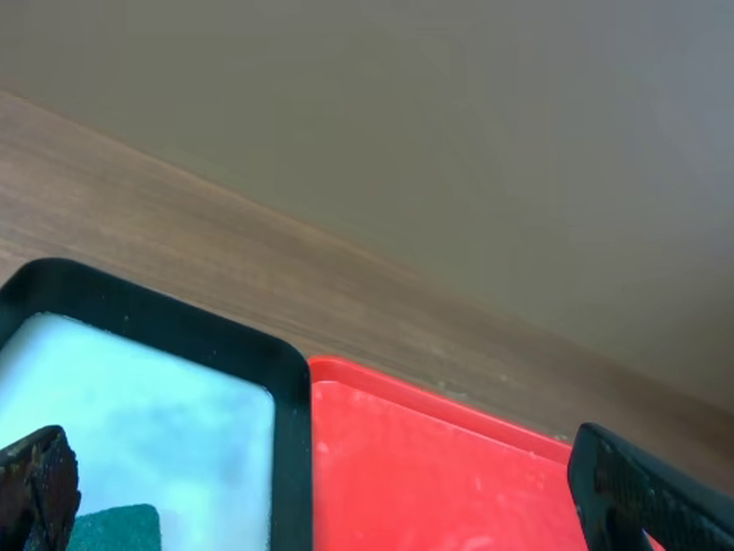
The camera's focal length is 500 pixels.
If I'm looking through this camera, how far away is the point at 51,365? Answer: 26.9 centimeters
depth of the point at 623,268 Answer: 70.7 centimeters
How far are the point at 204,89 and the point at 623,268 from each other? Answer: 58.8 centimeters
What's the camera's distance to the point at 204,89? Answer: 52.2 centimeters
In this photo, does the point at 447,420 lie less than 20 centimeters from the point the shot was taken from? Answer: No
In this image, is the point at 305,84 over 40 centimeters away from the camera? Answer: Yes
